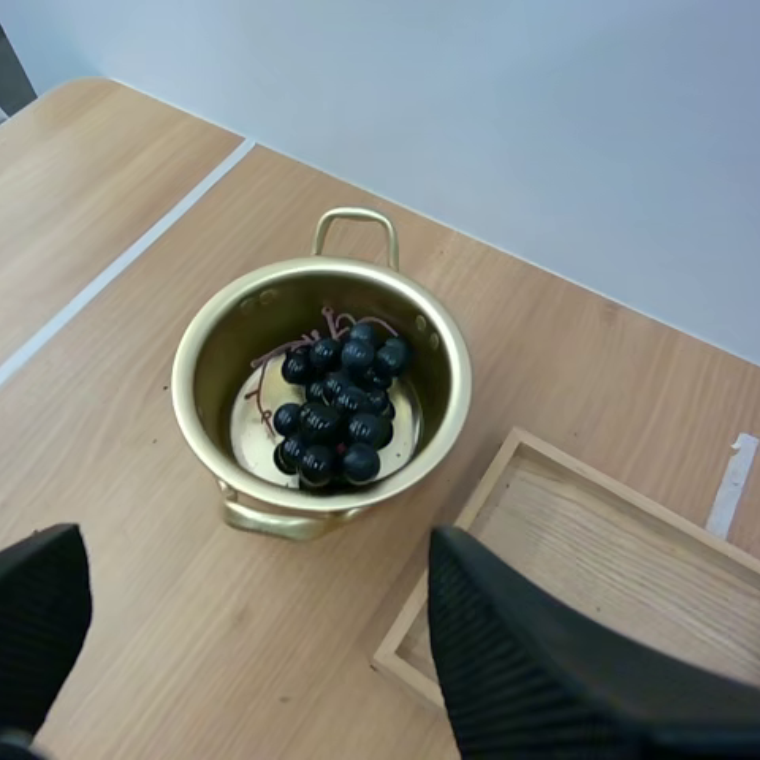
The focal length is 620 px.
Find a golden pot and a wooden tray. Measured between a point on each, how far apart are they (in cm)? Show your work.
Golden pot: at (271, 304), depth ≈ 39.0 cm
Wooden tray: at (605, 550), depth ≈ 34.7 cm
Gap in the image plane ≈ 24.2 cm
Depth gap = 39.0 - 34.7 = 4.3 cm
Distance = sqrt(gap in the image plane^2 + depth gap^2) = sqrt(24.2^2 + 4.3^2) = 24.6 cm
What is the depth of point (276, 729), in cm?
31.4
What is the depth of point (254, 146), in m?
0.546
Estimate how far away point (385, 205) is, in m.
0.505
